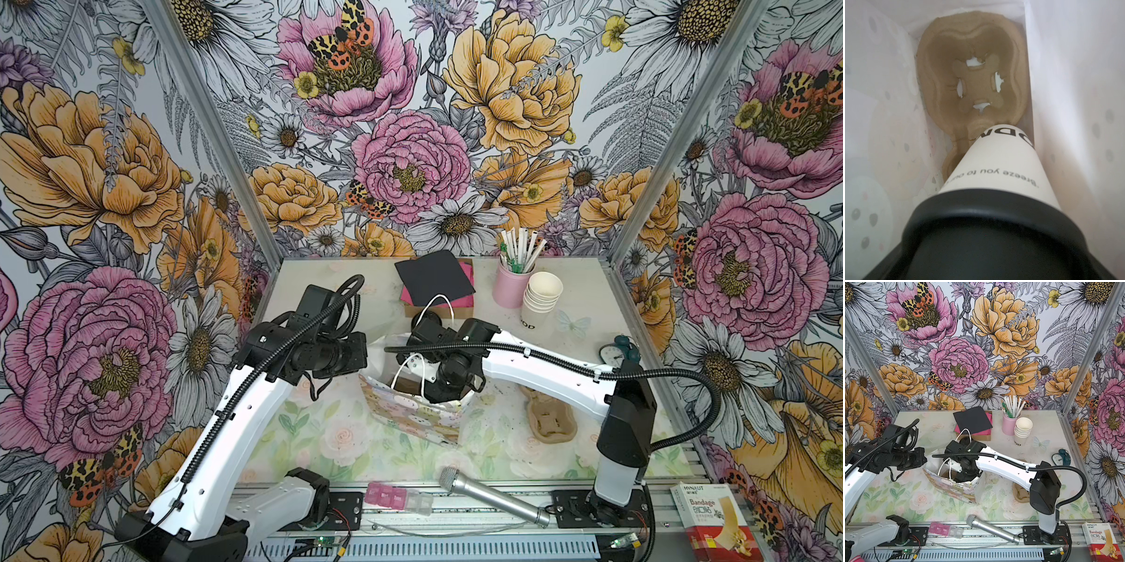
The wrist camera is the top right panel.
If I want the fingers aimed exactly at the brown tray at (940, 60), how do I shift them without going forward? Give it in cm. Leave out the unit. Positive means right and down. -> (-5.7, -9.0)
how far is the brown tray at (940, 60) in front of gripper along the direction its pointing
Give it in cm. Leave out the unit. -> 13.1
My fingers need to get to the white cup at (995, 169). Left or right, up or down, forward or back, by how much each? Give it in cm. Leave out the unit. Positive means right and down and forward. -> (0.2, -4.2, 0.4)
